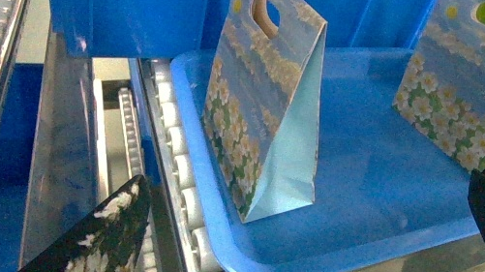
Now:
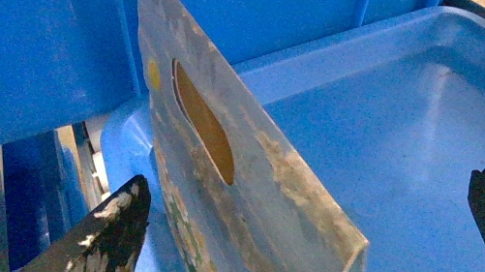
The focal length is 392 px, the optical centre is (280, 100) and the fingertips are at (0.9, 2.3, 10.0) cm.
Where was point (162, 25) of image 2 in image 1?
out of view
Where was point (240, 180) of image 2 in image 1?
[281, 28]
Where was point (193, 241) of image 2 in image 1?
[225, 116]
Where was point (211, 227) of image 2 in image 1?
[248, 87]
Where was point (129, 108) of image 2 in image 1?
[189, 55]
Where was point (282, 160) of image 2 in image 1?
[302, 8]
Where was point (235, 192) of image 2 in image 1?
[276, 38]
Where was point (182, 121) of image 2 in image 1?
[250, 22]
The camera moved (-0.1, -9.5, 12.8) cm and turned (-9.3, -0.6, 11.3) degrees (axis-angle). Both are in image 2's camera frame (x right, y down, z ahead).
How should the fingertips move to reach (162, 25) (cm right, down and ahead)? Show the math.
Match in image 1: out of view, so can't triangulate
Depth: about 12.0 cm
Right of the camera = (x - centre x) * depth / focal length = (162 - 280) * 12.0 / 392 = -3.6 cm
Down from the camera = (y - centre y) * depth / focal length = (25 - 100) * 12.0 / 392 = -2.3 cm
From the fingertips = (right, down, depth) - fingertips = (-3.6, -2.3, 12.0) - (0.9, 2.3, 10.0) = (-4.5, -4.6, 2.0) cm
Between the fingers? no
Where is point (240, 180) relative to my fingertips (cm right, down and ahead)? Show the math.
Match in image 1: (281, 28)
Lens distortion: small
With the camera's turn undone = (281, 28) rotated by (9.3, 0.6, -11.3) degrees = (264, -39)
Parallax in y = -39 - 180 = -219 px
Pixels from centre = -39 - 100 = -139 px
Depth = (focal length * move down - pixels from centre * move ahead) / parallax = (392 * (-9.5) - (-139) * 12.8) / (-219) = (-3724 - (-1779.2)) / (-219) = -1944.8 / (-219) = 8.9 cm
Right of the camera = (x - centre x) * depth / focal length = (240 - 280) * 8.9 / 392 = -0.9 cm
Down from the camera = (y - centre y) * depth / focal length = (180 - 100) * 8.9 / 392 = 1.8 cm
From the fingertips = (right, down, depth) - fingertips = (-0.9, 1.8, 8.9) - (0.9, 2.3, 10.0) = (-1.8, -0.5, -1.1) cm
Between the fingers? maybe
